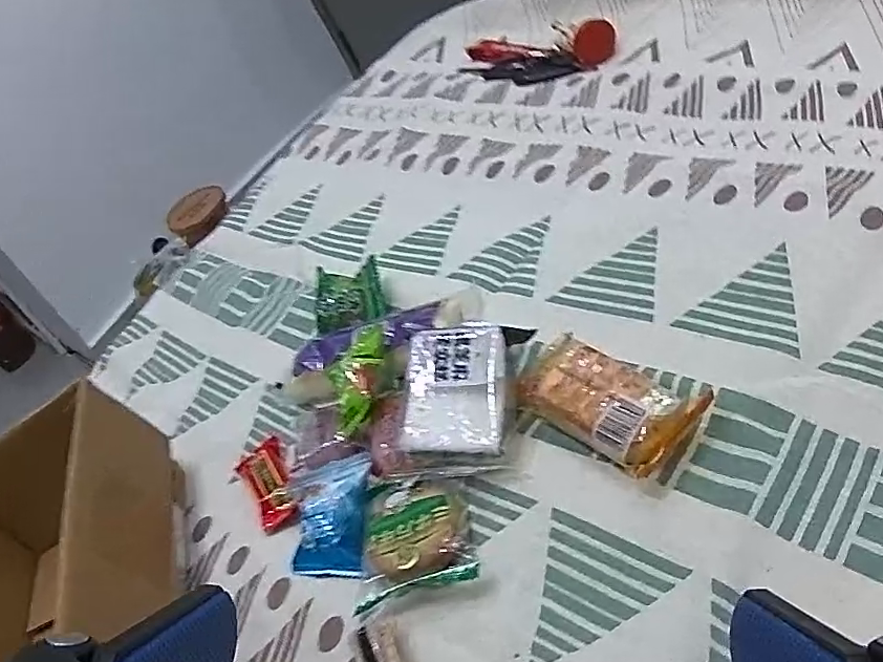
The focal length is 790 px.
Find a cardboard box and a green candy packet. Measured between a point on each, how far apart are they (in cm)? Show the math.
Cardboard box: at (87, 487), depth ≈ 36.2 cm
Green candy packet: at (343, 301), depth ≈ 48.7 cm
Offset in the image plane ≈ 15.6 cm
Depth offset = 48.7 − 36.2 = 12.5 cm
Straight-line distance = √(offset in the image plane² + depth offset²) = √(15.6² + 12.5²) = 20.0 cm
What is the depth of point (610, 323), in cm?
40.4
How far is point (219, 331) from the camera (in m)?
0.580
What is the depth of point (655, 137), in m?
0.501
